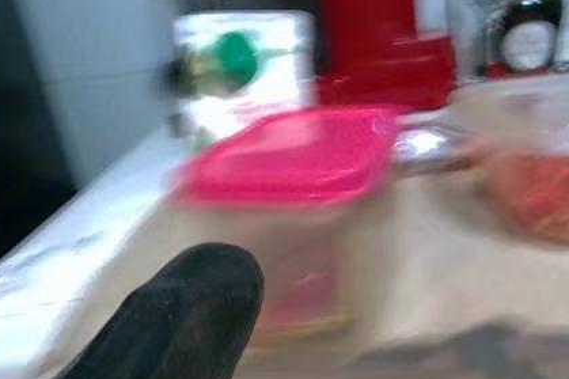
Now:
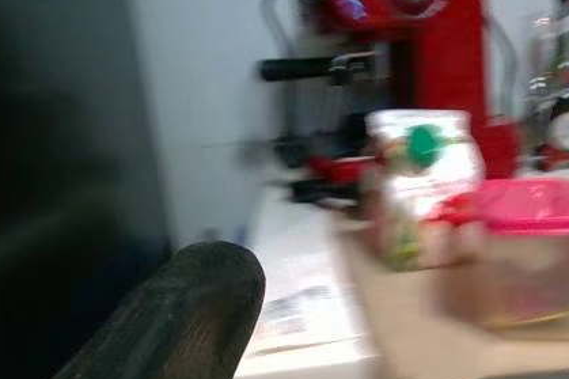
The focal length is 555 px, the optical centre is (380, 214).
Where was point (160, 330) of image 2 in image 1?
on the gripper
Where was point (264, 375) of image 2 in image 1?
hidden
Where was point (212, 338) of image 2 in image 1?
on the gripper
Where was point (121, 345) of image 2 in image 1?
on the gripper
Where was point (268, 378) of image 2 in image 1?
hidden
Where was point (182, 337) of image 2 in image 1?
on the gripper
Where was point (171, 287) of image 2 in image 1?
on the gripper
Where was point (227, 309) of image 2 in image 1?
on the gripper
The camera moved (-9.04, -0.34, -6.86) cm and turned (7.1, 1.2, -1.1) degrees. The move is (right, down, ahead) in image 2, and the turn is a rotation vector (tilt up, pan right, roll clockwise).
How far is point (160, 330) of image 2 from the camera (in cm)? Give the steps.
Match in image 1: it moves with the camera, so can't triangulate
Depth by eye ≈ 6.7 cm
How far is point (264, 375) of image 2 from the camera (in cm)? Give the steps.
Match in image 1: hidden, so can't triangulate
Depth by eye ≈ 29.7 cm
